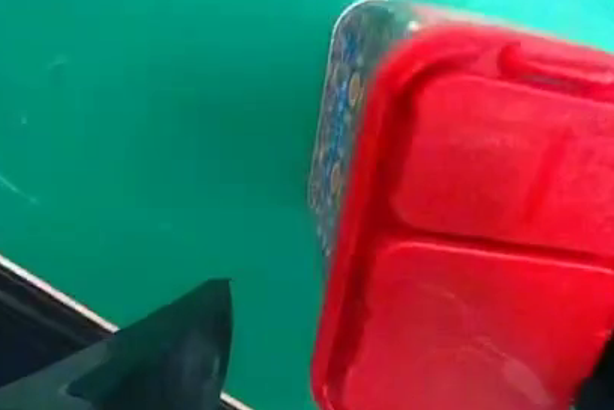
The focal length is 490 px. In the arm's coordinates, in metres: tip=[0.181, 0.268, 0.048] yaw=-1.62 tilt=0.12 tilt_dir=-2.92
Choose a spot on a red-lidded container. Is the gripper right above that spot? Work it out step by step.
Red-lidded container: pixel (506, 229)
Spot straight below the gripper: (393, 299)
Offset right in the image ≈ 0.010 m
Offset up in the image ≈ 0.033 m
Image right, in the arm's axes = (cos(yaw), sin(yaw)) = (cos(-1.62), sin(-1.62)) = (-0.049, -0.999)
Image up, in the arm's axes = (-sin(yaw), cos(yaw)) = (0.999, -0.049)
Move = offset right × image right + offset up × image up = 0.010 × (-0.049, -0.999) + 0.033 × (0.999, -0.049) = (0.032, -0.012) m
New position = tip + move = (0.181, 0.268) + (0.032, -0.012) = (0.213, 0.256) m
Length of the move = √(0.032² + (-0.012)²) = 0.034 m
Lined up (within 0.02 m)? 0.034 ≥ 0.02, so no
